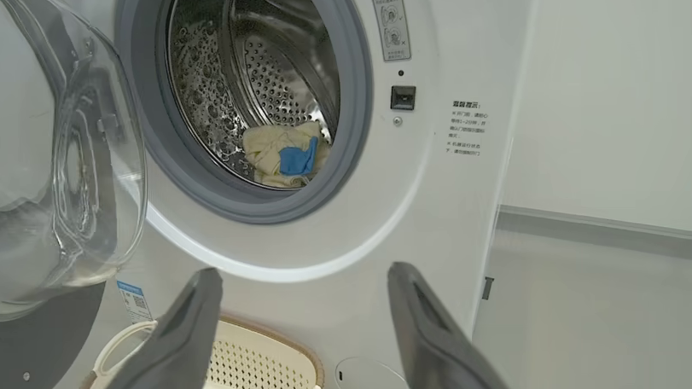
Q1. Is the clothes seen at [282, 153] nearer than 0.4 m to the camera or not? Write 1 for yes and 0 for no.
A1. 0

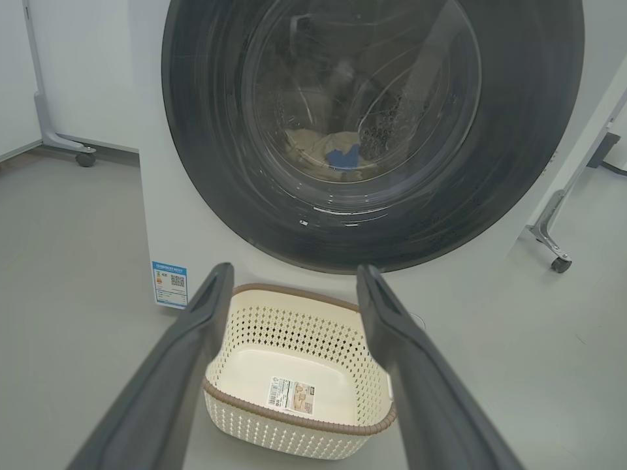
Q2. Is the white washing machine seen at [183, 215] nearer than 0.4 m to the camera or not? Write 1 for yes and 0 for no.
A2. 0

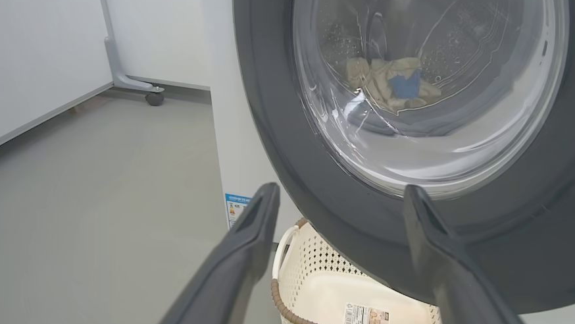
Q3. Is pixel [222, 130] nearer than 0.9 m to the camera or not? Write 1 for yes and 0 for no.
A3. 1

